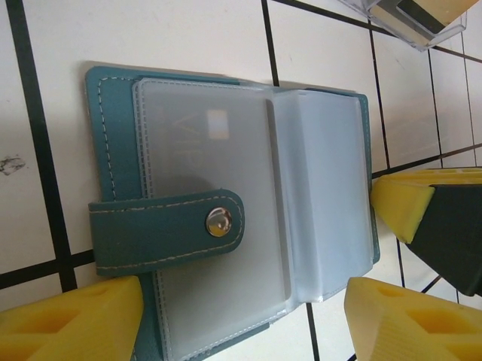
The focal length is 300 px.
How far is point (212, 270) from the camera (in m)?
0.10
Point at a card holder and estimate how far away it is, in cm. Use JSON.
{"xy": [226, 165], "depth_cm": 11.0}
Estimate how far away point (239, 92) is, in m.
0.12
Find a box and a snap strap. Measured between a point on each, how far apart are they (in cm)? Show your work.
Box: pixel (414, 19), depth: about 21.2 cm
Snap strap: pixel (166, 229), depth: about 8.9 cm
Offset in the image plane: about 19.7 cm
Depth offset = 21.2 - 8.9 = 12.3 cm
Distance = sqrt(offset in the image plane^2 + depth offset^2) = sqrt(19.7^2 + 12.3^2) = 23.2 cm
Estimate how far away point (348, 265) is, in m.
0.15
